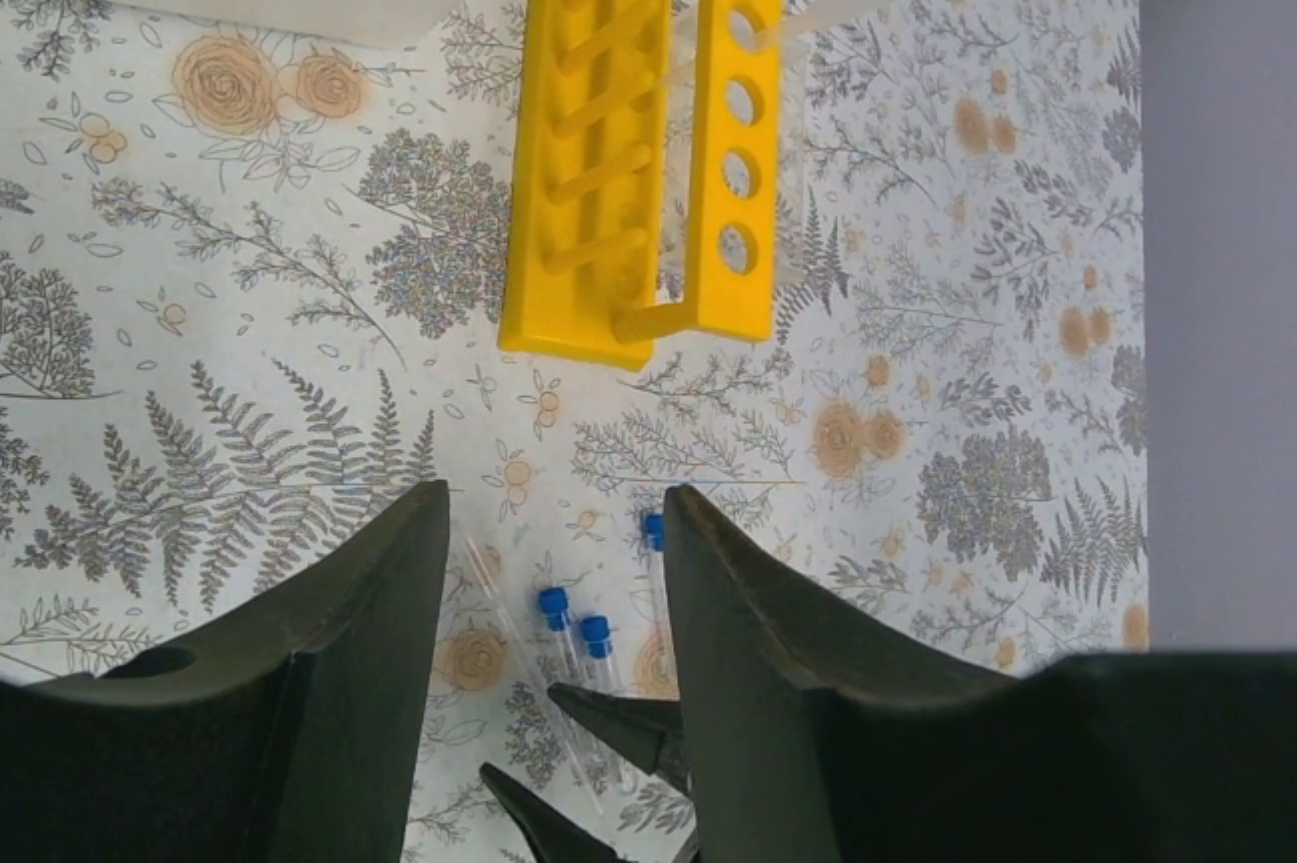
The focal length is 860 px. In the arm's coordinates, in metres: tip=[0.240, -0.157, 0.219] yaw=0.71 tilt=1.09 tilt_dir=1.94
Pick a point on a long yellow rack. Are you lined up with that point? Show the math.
Long yellow rack: at (580, 312)
Where the gripper would land, going straight down: (265, 494)
Gap right in the image ≈ 0.133 m
Gap up in the image ≈ 0.082 m
Image right, in the arm's axes = (cos(yaw), sin(yaw)) = (cos(0.71), sin(0.71)) = (0.758, 0.652)
Image up, in the arm's axes = (-sin(yaw), cos(yaw)) = (-0.652, 0.758)
Move = gap right × image right + gap up × image up = 0.133 × (0.758, 0.652) + 0.082 × (-0.652, 0.758) = (0.047, 0.149) m
New position = tip + move = (0.240, -0.157) + (0.047, 0.149) = (0.287, -0.008) m
Length of the move = √(0.047² + 0.149²) = 0.156 m
Lined up (within 0.02 m)? 0.156 ≥ 0.02, so no
